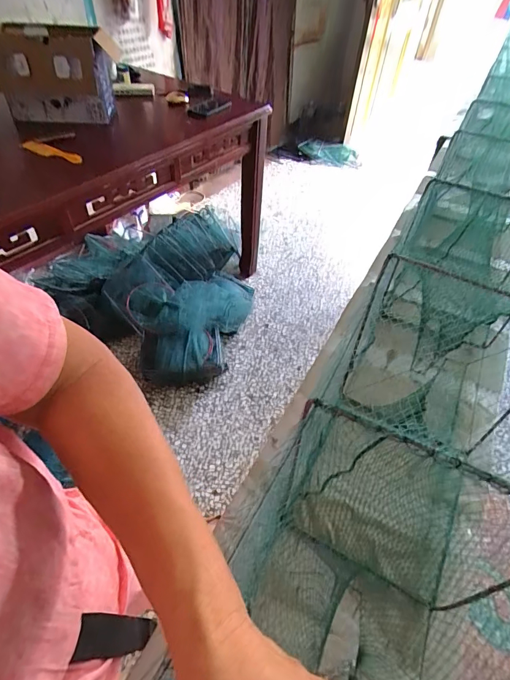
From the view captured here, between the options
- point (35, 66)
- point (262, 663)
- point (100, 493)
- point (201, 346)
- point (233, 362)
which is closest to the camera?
point (262, 663)

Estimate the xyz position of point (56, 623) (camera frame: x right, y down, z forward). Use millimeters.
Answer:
(-130, 186, 256)

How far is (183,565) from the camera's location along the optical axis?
0.187 meters

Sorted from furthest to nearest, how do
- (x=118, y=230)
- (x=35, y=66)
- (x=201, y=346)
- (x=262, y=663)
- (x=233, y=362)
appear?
(x=118, y=230), (x=233, y=362), (x=201, y=346), (x=35, y=66), (x=262, y=663)

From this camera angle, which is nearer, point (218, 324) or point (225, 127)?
point (225, 127)

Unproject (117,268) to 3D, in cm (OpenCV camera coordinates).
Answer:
(-54.4, -28.3, 154.7)

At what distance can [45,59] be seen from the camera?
3.301 ft

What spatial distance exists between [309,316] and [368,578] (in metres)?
1.319

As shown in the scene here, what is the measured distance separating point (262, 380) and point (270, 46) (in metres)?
1.899

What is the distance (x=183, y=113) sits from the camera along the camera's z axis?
1.291 meters

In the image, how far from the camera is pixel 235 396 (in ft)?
4.655

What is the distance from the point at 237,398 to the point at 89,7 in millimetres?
1462

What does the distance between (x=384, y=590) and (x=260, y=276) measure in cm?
153.8

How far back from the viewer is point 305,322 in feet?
5.566

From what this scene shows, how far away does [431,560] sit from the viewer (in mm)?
477

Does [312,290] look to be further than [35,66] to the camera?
Yes

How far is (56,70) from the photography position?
1021mm

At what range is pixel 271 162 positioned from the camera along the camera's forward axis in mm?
2473

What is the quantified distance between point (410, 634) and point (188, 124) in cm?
137.6

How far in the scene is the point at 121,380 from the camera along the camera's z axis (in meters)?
0.266

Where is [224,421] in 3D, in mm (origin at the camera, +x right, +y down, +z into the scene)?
(-106, 285, 1357)

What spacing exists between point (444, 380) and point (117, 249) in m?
1.370

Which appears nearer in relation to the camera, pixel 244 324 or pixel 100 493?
pixel 100 493
